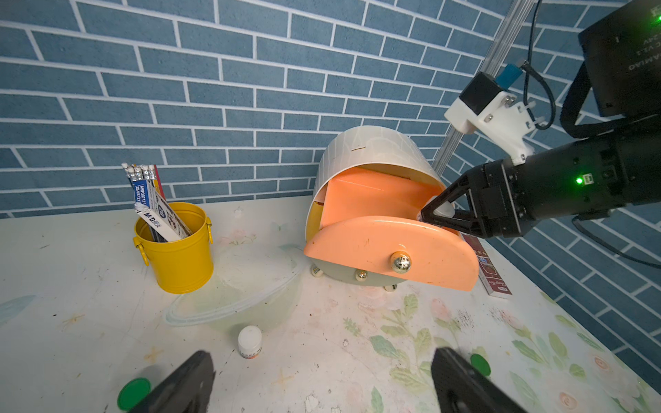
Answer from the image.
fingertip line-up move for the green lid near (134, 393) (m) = left: 0.218; down: 0.199
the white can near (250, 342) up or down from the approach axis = down
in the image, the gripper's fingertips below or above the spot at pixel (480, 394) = above
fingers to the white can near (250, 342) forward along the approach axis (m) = 0.165
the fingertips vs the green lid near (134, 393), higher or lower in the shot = higher
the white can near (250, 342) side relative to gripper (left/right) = left
